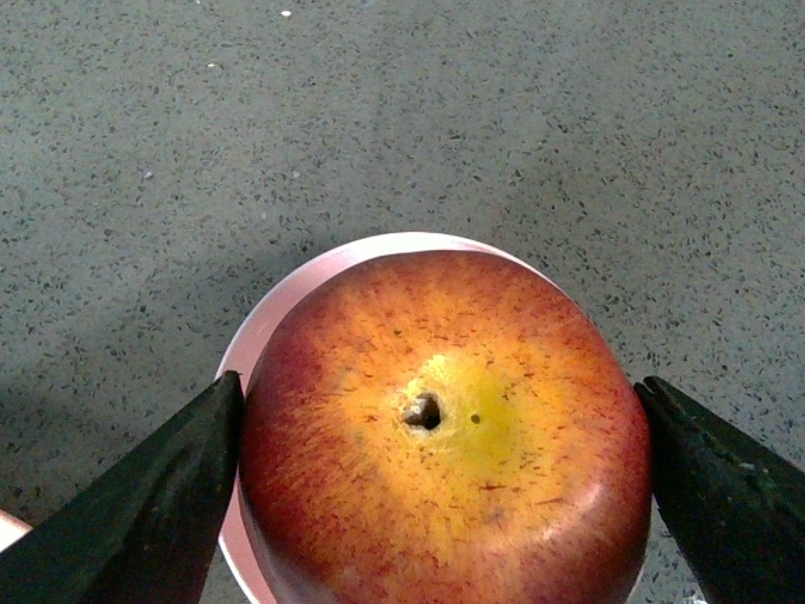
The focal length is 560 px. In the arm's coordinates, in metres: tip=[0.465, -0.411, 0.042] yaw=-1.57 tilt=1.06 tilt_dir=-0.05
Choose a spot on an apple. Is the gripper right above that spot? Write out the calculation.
Apple: pixel (444, 450)
Spot straight below the gripper: (431, 392)
Error right in the picture ≈ -0.002 m
Error up in the picture ≈ -0.015 m
Picture right, in the arm's axes = (cos(yaw), sin(yaw)) = (cos(-1.57), sin(-1.57)) = (0.001, -1.000)
Picture up, in the arm's axes = (-sin(yaw), cos(yaw)) = (1.000, 0.001)
Move = error right * picture right + error up * picture up = -0.002 * (0.001, -1.000) + (-0.015) * (1.000, 0.001) = (-0.015, 0.002) m
Target = tip + move = (0.465, -0.411) + (-0.015, 0.002) = (0.450, -0.409) m
Distance to move = sqrt((-0.015)^2 + 0.002^2) = 0.015 m
Lined up (within 0.02 m)? 0.015 < 0.02, so yes
